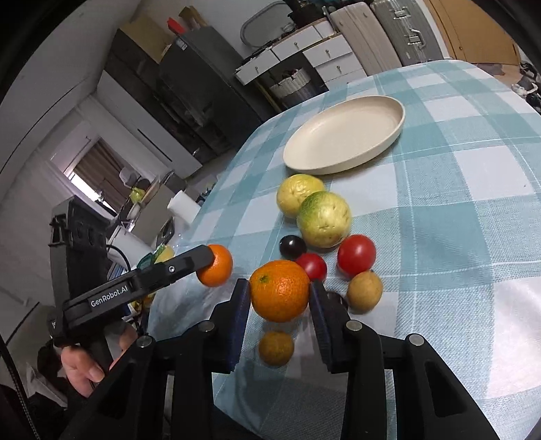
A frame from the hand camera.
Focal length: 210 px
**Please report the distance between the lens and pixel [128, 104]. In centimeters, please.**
Roughly 272.1 cm.

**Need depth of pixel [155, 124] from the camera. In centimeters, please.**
Roughly 298.6 cm.

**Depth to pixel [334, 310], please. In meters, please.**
Roughly 0.086 m.

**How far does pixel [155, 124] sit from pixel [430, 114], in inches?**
Roughly 150.9 in.

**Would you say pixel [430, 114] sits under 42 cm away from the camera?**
Yes.

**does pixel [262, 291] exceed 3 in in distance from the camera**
Yes.

